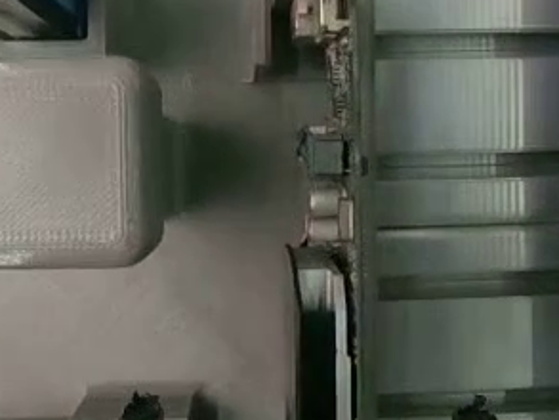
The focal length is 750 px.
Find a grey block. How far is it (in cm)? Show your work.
Location: (54, 147)
Opposite edges: (53, 60), (57, 266)
Apparent size = √((57 - 53)² + (266 - 60)²) = 206 px
Real size ≈ 2.8 cm
Distance from the camera = focal length × real size / apparent size = 750 × 2.8 / 206 = 10.2 cm
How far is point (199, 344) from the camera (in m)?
0.244
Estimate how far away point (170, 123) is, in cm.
24.1
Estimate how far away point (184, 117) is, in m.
0.241
